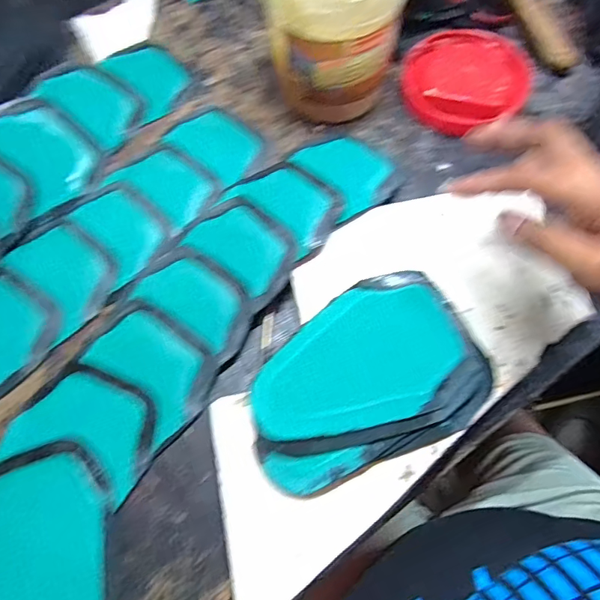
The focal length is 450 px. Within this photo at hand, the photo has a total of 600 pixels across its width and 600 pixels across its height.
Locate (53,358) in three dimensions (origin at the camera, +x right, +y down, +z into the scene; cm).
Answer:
(-19.8, 4.7, 36.5)

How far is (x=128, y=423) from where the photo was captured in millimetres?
337

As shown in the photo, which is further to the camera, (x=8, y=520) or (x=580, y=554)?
(x=8, y=520)

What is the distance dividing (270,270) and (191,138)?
0.588 ft

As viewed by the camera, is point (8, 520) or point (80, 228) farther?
point (80, 228)

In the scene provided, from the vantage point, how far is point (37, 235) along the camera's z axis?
400 millimetres

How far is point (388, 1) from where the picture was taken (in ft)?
1.119

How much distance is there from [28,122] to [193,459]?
0.341 m

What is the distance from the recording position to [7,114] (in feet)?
1.361

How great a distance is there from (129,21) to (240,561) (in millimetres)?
545

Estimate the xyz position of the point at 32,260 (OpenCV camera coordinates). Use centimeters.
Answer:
(-23.1, -3.5, 39.1)

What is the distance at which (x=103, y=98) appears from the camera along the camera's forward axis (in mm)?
447

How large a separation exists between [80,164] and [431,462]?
1.312 ft

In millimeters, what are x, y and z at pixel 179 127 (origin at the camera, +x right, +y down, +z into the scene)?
(-121, -174, 450)

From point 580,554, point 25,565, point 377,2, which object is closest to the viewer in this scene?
point 580,554

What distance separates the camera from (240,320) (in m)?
0.355

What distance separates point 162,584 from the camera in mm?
305

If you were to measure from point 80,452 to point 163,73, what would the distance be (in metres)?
0.376

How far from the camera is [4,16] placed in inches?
18.88

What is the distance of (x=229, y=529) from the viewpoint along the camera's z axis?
29.8cm

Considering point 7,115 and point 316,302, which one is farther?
point 7,115

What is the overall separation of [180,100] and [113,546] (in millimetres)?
406

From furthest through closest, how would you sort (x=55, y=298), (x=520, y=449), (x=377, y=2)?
(x=520, y=449) → (x=55, y=298) → (x=377, y=2)
